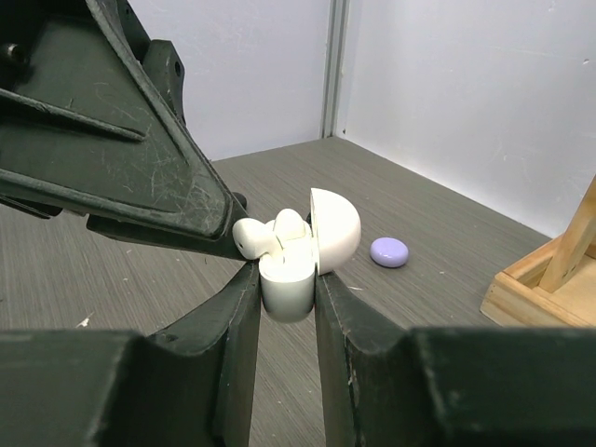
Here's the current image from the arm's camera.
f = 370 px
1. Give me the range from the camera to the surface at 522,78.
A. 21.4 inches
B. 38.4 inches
A. 21.4 inches
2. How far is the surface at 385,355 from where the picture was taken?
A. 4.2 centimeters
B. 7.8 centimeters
A. 4.2 centimeters
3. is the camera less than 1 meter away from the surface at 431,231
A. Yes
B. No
A. Yes
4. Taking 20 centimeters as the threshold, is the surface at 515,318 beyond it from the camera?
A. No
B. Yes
B. Yes
